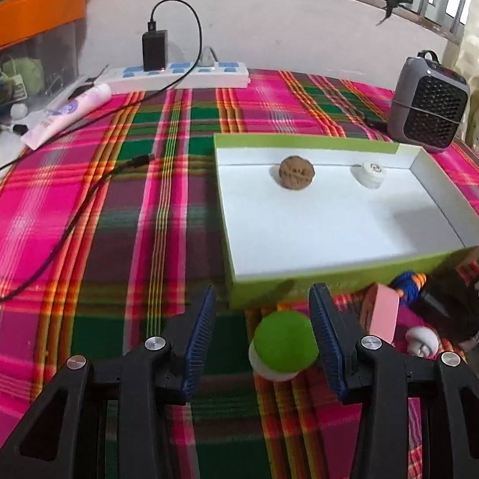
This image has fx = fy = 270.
What's the actual width across the walnut near (297, 172)? Use a full sentence.
The real-world width of the walnut near (297, 172) is close to 3.0 cm.
Report the point-to-point distance between the walnut near (297, 172) and the white power strip near (226, 74). Use a full sentence.
Between the walnut near (297, 172) and the white power strip near (226, 74), the distance is 25.6 cm.
which one closer to camera, the green-rimmed white box near (339, 232) or the black charger near (154, 42)? Use a full sentence.
Between the green-rimmed white box near (339, 232) and the black charger near (154, 42), the one more in the foreground is the green-rimmed white box.
Please report the distance between the lens and the white power strip near (226, 74). Use a full sentence.
From the viewpoint of this photo, the white power strip near (226, 74) is 38.0 cm away.
